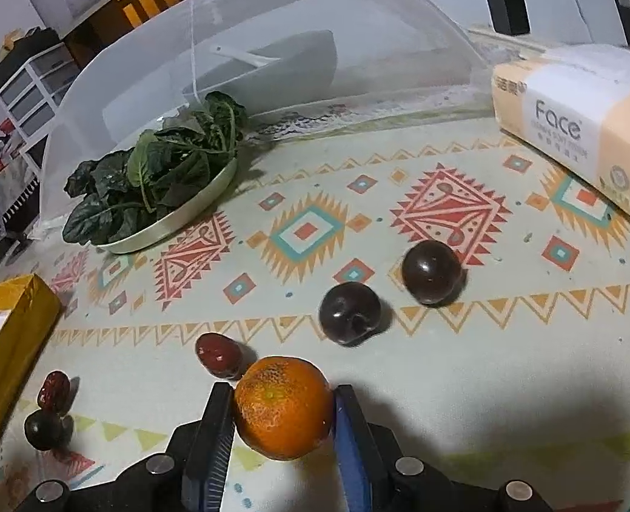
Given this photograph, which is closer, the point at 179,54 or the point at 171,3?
the point at 179,54

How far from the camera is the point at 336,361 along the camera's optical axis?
0.533ft

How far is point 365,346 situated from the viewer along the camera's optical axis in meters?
0.163

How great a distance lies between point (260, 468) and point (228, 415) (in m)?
0.054

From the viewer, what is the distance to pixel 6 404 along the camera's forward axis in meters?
0.205

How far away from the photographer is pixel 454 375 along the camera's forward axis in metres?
0.138

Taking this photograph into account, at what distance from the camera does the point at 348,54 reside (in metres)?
0.316

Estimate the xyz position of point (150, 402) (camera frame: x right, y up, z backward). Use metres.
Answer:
(-0.089, -0.078, -0.177)

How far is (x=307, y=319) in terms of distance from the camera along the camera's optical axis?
187 millimetres

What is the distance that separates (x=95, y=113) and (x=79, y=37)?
1.328m

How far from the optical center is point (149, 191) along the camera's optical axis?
29.5 centimetres

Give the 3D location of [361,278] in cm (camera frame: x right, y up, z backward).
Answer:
(2.4, -1.1, -19.6)

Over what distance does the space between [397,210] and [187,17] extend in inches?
15.13

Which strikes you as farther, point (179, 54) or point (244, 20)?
point (179, 54)

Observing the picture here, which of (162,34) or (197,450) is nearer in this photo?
(197,450)

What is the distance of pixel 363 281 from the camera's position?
0.193 metres

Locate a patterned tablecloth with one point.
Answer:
(515, 383)

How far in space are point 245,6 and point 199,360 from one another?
1.290 feet
